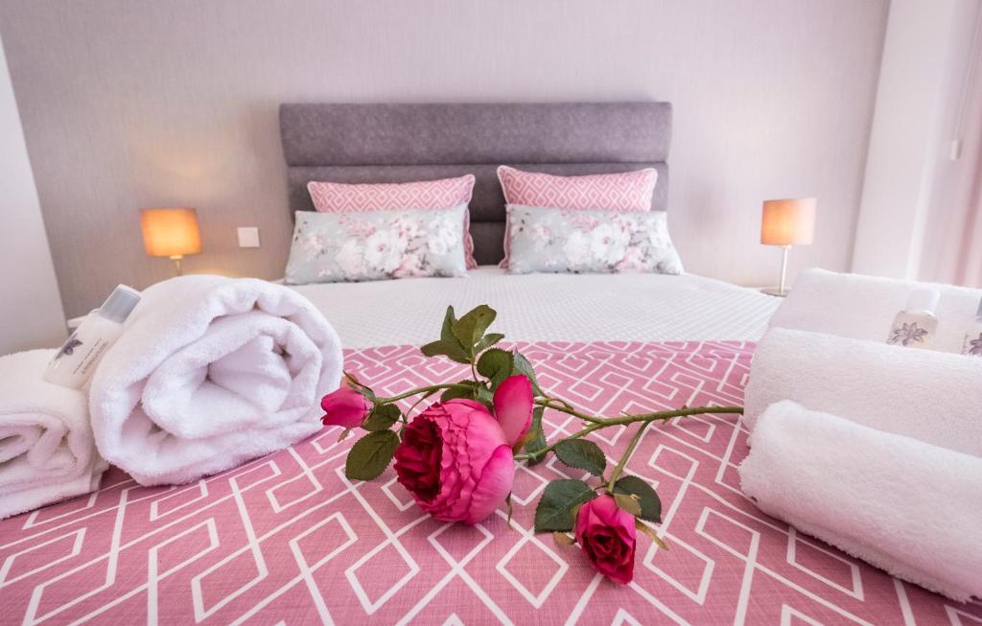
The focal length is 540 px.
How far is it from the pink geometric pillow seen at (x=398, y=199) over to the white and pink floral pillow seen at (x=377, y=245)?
About 28.2 centimeters.

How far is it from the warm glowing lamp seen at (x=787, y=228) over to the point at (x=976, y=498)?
About 177.3 centimeters.

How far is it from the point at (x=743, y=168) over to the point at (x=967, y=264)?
About 85.8 centimeters.

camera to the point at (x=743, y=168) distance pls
Its depth is about 227.4 centimeters.

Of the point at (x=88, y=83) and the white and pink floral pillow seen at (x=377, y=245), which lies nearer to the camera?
That's the white and pink floral pillow seen at (x=377, y=245).

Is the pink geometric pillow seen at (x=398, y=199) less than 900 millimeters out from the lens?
no

